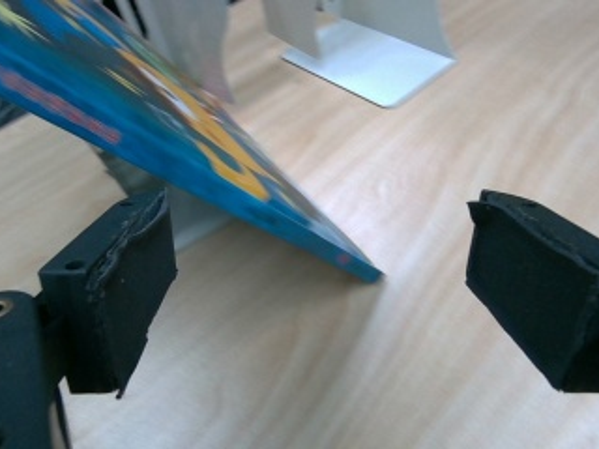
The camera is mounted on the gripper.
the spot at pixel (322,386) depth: 19.7 cm.
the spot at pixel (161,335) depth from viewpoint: 22.3 cm.
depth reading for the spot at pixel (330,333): 21.3 cm.
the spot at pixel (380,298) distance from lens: 22.2 cm.
